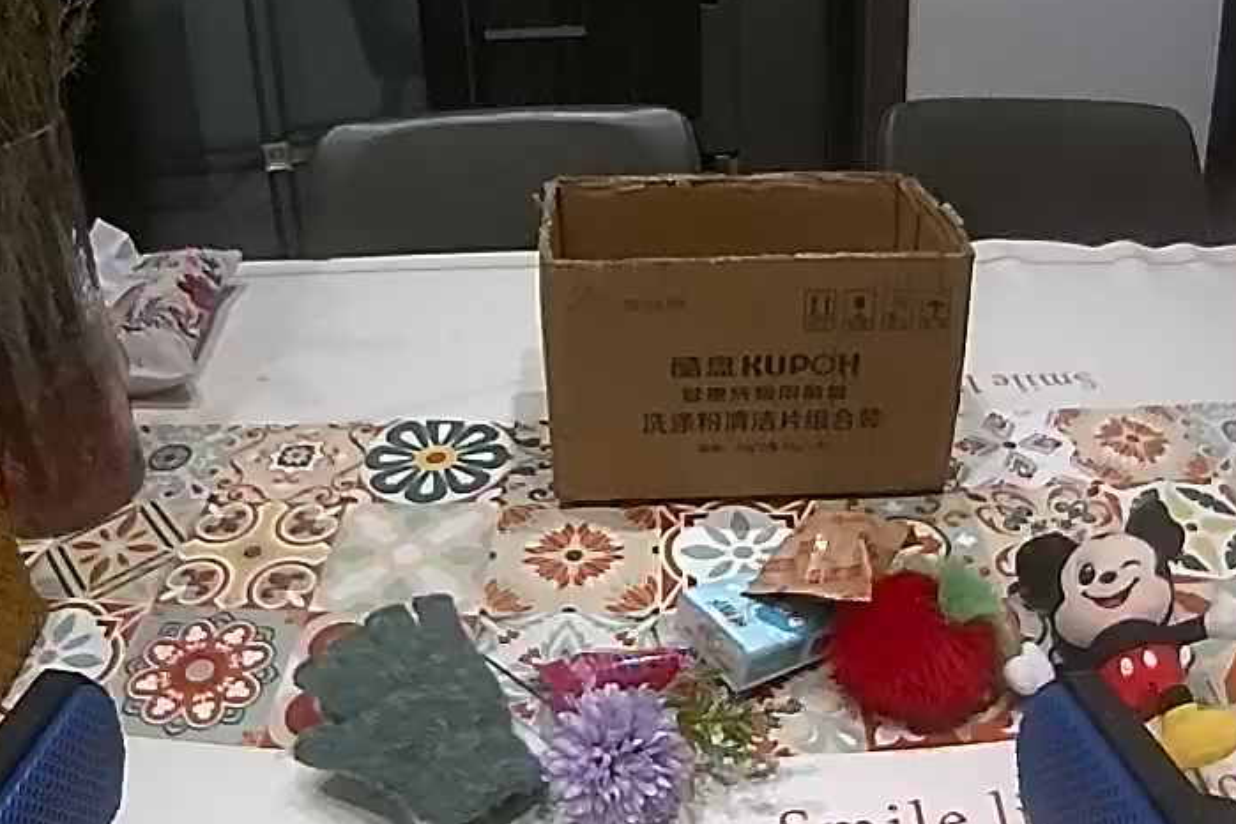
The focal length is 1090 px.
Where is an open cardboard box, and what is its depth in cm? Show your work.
Pixel: (755, 365)
Endpoints: (542, 342), (968, 332)
Span in the image = sqrt((968 - 542)^2 + (342 - 332)^2) = 426 px
Actual span: about 23.0 cm
Depth = focal length * actual span / span in the image = 1090 * 23.0 / 426 = 58.8 cm
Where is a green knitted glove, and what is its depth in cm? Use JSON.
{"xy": [418, 731], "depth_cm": 42.4}
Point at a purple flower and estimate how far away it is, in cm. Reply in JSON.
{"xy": [619, 761], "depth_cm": 39.8}
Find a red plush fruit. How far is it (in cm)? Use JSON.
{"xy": [916, 648], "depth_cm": 44.2}
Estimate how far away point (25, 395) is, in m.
0.586
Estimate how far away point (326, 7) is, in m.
1.783
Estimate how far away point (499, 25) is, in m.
3.538
